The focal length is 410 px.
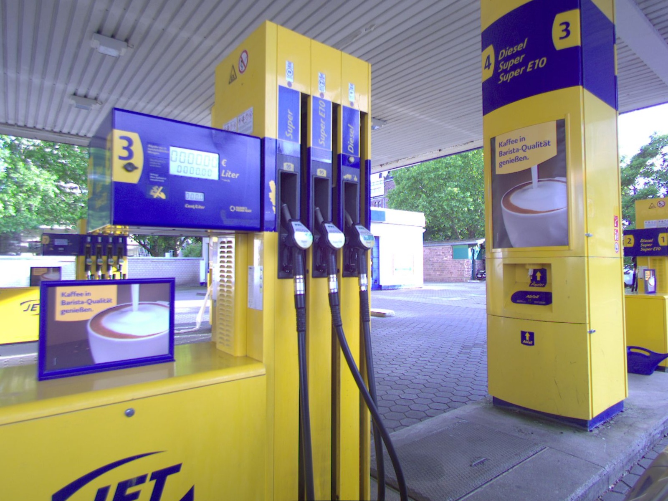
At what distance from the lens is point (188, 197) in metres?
1.26

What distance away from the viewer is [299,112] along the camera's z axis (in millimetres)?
1751

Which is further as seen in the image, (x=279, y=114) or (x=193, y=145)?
(x=279, y=114)

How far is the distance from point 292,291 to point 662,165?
2252 centimetres

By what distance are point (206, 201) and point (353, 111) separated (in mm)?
717

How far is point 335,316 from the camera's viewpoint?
34.5ft

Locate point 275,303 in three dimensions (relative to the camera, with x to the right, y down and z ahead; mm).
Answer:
(-2135, 1861, 15152)

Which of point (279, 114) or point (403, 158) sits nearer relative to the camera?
point (279, 114)

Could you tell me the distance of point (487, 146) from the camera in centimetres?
386

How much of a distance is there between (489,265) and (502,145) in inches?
41.1

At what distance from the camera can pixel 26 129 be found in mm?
10608

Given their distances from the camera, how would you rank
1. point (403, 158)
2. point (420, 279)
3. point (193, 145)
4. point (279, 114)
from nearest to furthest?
point (193, 145) < point (279, 114) < point (403, 158) < point (420, 279)

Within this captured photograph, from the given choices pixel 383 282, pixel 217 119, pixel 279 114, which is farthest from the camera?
pixel 383 282

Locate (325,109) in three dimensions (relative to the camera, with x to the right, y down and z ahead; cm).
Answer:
(-4, -55, 167)

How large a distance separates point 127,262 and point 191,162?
7079mm

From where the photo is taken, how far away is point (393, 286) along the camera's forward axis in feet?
78.5

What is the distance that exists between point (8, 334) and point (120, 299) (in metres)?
1.73

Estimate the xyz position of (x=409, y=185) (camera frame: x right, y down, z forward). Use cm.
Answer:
(720, -591, 3908)

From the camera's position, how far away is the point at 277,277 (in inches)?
818

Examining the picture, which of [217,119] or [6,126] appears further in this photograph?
[6,126]

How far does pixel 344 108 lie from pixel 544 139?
8.11ft

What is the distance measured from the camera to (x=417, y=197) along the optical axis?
1536 inches

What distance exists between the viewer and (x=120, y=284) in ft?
26.1
